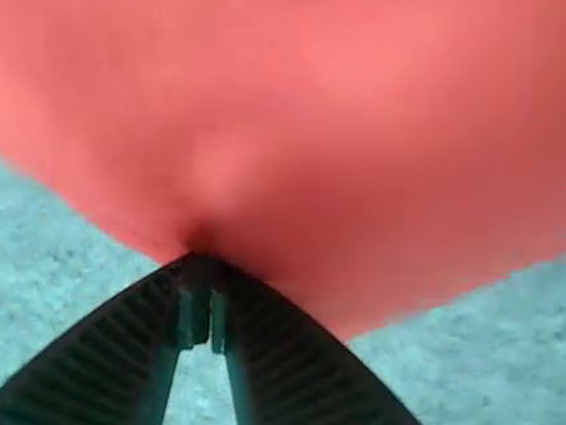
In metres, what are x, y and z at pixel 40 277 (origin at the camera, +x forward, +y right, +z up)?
(0.155, -0.064, -0.017)

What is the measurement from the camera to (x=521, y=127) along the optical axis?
0.371 ft

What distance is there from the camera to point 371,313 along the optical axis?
0.154 metres

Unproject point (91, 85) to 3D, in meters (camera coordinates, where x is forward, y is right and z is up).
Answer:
(0.113, -0.037, 0.025)

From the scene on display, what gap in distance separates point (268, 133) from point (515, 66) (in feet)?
0.152

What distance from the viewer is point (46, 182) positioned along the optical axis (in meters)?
0.132

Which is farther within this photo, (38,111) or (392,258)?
(392,258)

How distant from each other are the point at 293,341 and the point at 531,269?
6.4 cm

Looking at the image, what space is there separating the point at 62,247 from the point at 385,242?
0.258 ft

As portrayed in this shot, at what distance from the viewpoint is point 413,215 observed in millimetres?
130

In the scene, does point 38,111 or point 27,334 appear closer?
point 38,111

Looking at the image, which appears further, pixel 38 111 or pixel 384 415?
pixel 38 111

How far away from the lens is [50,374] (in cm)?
9.2

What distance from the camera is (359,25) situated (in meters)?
0.102

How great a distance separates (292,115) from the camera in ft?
0.377

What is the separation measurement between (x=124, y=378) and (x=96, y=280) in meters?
0.064

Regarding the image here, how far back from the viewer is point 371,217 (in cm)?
13.1
